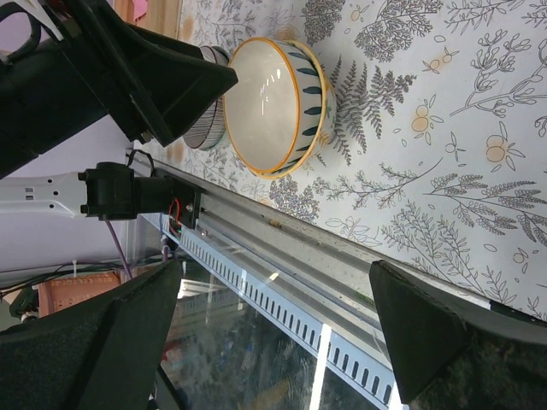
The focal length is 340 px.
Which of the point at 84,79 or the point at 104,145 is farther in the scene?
the point at 104,145

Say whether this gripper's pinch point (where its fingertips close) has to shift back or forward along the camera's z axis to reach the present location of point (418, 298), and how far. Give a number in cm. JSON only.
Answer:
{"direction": "back", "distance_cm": 5.3}

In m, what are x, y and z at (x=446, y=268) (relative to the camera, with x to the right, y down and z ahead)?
(0.124, 0.043, 0.241)

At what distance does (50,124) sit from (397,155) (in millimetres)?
248

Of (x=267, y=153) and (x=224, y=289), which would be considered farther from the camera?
(x=224, y=289)

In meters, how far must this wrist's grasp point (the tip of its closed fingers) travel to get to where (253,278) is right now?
0.285

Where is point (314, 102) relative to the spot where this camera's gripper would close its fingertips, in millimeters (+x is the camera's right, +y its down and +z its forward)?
(30, -100, 106)

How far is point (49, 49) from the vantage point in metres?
0.191

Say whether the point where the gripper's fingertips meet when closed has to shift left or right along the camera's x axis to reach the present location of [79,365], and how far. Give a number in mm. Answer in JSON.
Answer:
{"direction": "left", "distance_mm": 42}

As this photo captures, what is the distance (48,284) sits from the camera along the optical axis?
0.770m

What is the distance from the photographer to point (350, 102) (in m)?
0.302

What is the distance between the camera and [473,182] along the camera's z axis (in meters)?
0.226

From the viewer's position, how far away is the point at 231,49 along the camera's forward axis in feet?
1.473

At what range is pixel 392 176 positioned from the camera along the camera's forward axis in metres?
0.272

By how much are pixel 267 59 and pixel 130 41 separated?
0.389 ft

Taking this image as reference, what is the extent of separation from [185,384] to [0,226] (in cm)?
51.7

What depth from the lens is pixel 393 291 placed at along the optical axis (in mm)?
117

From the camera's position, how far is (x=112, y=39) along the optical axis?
183 mm

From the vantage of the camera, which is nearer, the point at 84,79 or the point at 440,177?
the point at 84,79

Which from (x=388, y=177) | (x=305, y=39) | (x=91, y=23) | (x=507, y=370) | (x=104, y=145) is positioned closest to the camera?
(x=507, y=370)

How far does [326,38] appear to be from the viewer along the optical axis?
321 mm

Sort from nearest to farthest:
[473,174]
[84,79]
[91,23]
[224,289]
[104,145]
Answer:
[91,23] < [84,79] < [473,174] < [224,289] < [104,145]

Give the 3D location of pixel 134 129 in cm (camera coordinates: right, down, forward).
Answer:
(-10.0, -5.6, 23.5)

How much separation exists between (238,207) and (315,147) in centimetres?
19.8

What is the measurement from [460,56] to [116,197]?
46.2 centimetres

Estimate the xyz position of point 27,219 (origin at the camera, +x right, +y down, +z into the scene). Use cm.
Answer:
(-54.7, 2.4, 72.7)

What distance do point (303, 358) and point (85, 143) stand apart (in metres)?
0.696
